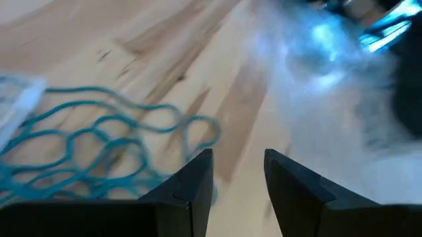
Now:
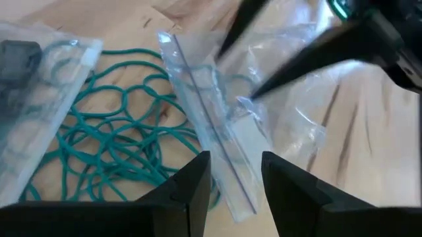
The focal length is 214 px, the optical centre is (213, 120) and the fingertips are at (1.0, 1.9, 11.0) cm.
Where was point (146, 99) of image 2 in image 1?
[96, 144]
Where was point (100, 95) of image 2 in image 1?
[39, 141]
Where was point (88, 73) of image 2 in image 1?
[25, 115]
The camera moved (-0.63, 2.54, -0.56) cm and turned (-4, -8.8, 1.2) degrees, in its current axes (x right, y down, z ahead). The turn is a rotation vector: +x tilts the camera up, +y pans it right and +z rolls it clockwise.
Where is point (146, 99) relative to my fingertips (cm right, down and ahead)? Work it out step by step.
Same point in image 1: (96, 144)
Lens distortion: small
Corrected for the turn = (96, 144) rotated by (4, 8.8, -1.2) degrees = (137, 130)
Disparity in y = 130 - 99 = 31 px
Pixels from centre = 130 - 120 = 10 px
Depth = (focal length * move down - pixels from centre * move ahead) / disparity = (214 * 2.54 - 10 * (-0.56)) / 31 = (543.56 - (-5.6)) / 31 = 549.16 / 31 = 17.7 cm
Right of the camera = (x - centre x) * depth / focal length = (146 - 213) * 17.7 / 214 = -5.5 cm
Down from the camera = (y - centre y) * depth / focal length = (99 - 120) * 17.7 / 214 = -1.7 cm
Offset = (right, down, depth) - fingertips = (-5.5, -1.7, 17.7) - (1.0, 1.9, 11.0) = (-6.5, -3.6, 6.7) cm
Would the fingertips close on that exact spot? no
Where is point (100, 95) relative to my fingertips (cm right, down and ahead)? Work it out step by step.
Same point in image 1: (39, 141)
Lens distortion: small
Corrected for the turn = (39, 141) rotated by (4, 8.8, -1.2) degrees = (89, 128)
Disparity in y = 128 - 95 = 33 px
Pixels from centre = 128 - 120 = 8 px
Depth = (focal length * move down - pixels from centre * move ahead) / disparity = (214 * 2.54 - 8 * (-0.56)) / 33 = (543.56 - (-4.48)) / 33 = 548.04 / 33 = 16.6 cm
Right of the camera = (x - centre x) * depth / focal length = (100 - 213) * 16.6 / 214 = -8.8 cm
Down from the camera = (y - centre y) * depth / focal length = (95 - 120) * 16.6 / 214 = -1.9 cm
Offset = (right, down, depth) - fingertips = (-8.8, -1.9, 16.6) - (1.0, 1.9, 11.0) = (-9.8, -3.8, 5.6) cm
Would the fingertips close on that exact spot? no
